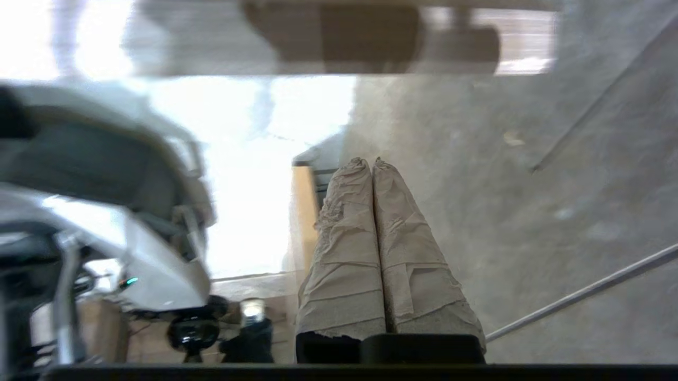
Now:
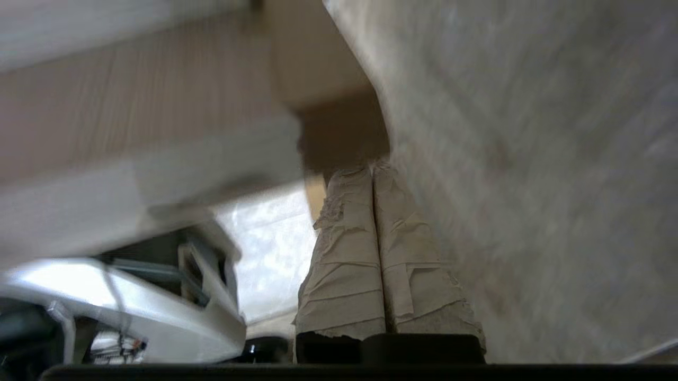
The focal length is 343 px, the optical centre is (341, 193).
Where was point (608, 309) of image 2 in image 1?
[486, 304]
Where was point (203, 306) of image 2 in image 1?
[188, 260]
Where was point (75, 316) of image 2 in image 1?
[83, 249]
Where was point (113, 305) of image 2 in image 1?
[124, 246]
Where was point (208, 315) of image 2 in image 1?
[189, 268]
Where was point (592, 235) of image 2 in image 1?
[488, 269]
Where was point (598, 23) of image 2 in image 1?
[510, 184]
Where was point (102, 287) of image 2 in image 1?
[121, 230]
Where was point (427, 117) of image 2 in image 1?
[416, 172]
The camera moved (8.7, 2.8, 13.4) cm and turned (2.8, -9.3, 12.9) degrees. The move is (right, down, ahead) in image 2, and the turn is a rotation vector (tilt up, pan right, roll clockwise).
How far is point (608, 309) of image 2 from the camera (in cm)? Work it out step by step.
In image 1: (486, 304)
Lens distortion: small
Corrected for the turn = (486, 304) rotated by (-2.8, 9.3, -12.9) degrees = (586, 288)
Shift in x = 586 - 608 = -22 px
Pixels from centre = 586 - 341 = 245 px
Depth = (focal length * move right - pixels from centre * move ahead) / shift = (343 * 8.7 - 245 * 13.4) / (-22) = (2984.1 - 3283) / (-22) = -298.9 / (-22) = 13.6 cm
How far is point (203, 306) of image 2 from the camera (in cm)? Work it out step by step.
In image 1: (188, 260)
Lens distortion: small
Corrected for the turn = (188, 260) rotated by (-2.8, 9.3, -12.9) degrees = (268, 299)
Shift in x = 268 - 203 = 65 px
Pixels from centre = 268 - 341 = -73 px
Depth = (focal length * move right - pixels from centre * move ahead) / shift = (343 * 8.7 - (-73) * 13.4) / 65 = (2984.1 - (-978.2)) / 65 = 3962.3 / 65 = 61.0 cm
